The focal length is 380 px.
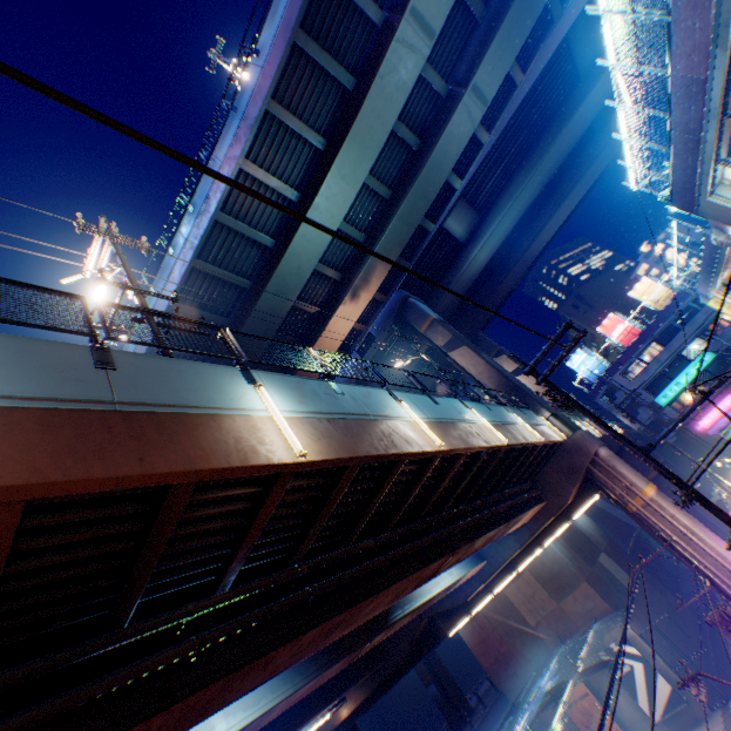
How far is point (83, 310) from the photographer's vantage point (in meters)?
6.13

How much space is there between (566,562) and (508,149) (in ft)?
106

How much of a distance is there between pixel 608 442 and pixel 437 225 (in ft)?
76.0

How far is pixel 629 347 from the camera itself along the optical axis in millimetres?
47253

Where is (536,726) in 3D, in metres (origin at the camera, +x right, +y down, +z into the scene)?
(12.81, 27.00, 27.76)

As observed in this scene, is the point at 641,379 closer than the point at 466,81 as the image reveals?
No

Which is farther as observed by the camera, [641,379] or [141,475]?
[641,379]

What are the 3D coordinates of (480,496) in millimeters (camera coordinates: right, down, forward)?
(5056, 5772, 16417)

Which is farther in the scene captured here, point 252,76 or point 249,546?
point 252,76

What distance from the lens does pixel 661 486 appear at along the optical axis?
29.6m

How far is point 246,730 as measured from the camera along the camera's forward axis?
36.1ft

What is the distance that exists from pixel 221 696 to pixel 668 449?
2169 inches

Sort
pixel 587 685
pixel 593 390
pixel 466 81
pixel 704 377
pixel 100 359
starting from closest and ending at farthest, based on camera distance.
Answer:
pixel 100 359 → pixel 466 81 → pixel 587 685 → pixel 704 377 → pixel 593 390

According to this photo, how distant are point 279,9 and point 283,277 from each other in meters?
11.2

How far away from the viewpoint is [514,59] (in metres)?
20.3

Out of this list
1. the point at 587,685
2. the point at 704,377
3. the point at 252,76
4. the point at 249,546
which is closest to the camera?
the point at 249,546

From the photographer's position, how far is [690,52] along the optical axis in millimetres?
10557

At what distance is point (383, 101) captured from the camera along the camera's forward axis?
57.8 ft

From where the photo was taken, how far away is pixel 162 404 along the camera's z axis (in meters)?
5.57

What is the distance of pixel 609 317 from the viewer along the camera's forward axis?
50.6 metres

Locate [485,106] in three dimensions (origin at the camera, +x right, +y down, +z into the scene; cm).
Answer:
(671, -1454, 2111)

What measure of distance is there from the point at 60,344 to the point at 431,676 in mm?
48651

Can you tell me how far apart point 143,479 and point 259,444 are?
184 centimetres
